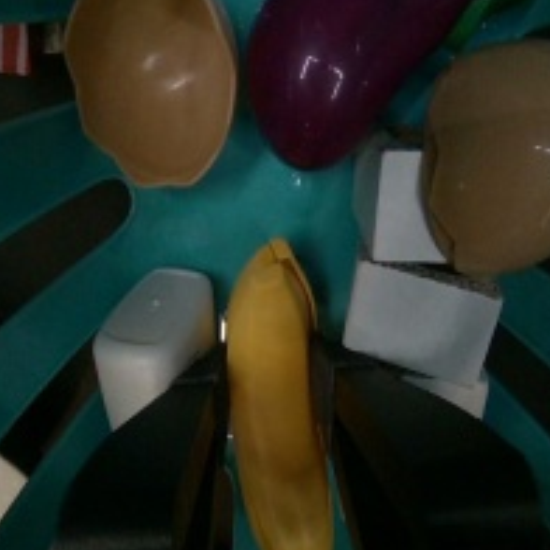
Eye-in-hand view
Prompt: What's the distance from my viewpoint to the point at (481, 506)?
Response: 0.071 m

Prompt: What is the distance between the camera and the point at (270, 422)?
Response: 0.129 m

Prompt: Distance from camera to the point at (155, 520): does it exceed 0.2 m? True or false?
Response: false

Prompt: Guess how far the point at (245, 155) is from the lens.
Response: 0.138 m

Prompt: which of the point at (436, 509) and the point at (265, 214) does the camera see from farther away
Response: the point at (265, 214)

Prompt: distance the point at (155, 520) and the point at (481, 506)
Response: 0.053 m

